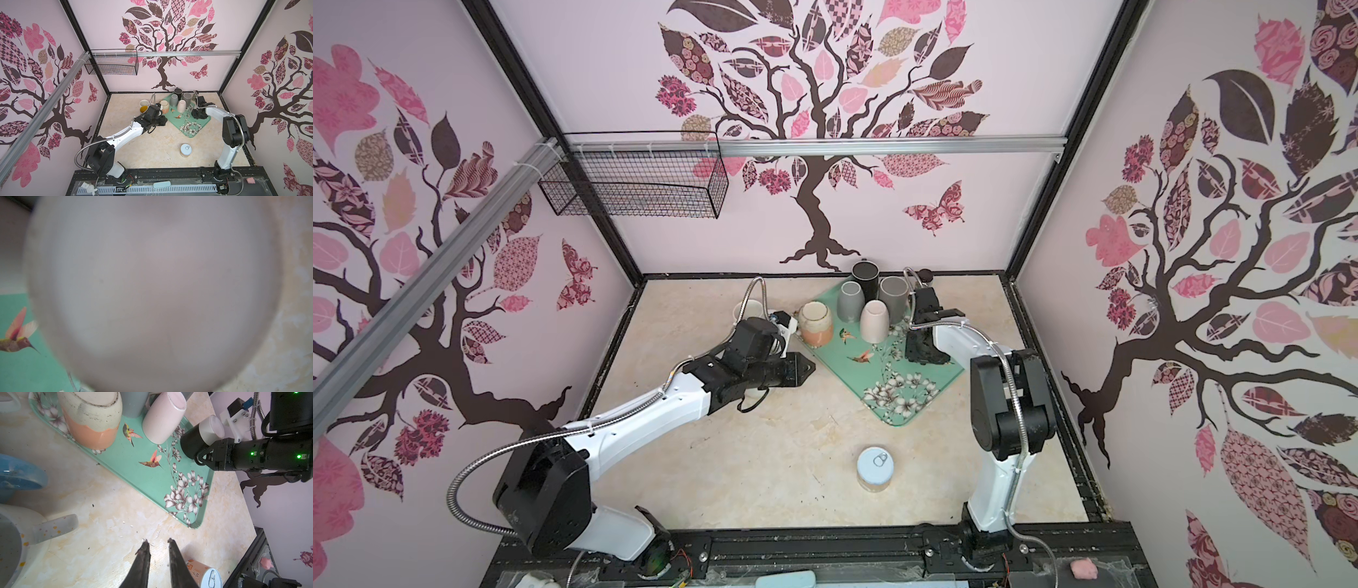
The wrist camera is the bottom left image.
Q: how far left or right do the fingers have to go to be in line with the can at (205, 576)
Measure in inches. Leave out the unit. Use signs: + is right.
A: 4.0
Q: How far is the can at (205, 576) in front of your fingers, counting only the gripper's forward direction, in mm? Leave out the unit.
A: 64
